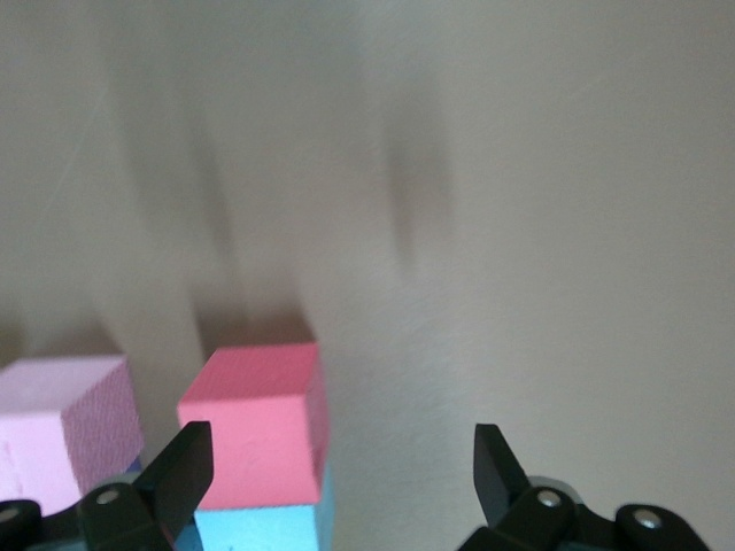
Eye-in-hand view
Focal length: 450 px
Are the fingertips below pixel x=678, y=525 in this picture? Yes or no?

no

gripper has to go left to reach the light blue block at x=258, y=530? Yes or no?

yes

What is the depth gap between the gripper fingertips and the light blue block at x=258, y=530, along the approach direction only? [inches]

1.6 inches

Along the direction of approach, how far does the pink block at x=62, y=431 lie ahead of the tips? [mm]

35 millimetres

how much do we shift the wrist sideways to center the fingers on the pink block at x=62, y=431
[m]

left by 0.130 metres

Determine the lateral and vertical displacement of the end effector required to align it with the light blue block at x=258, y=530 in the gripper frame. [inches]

left by 1.7 inches / down by 2.4 inches

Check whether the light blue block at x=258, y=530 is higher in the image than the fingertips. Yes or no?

no

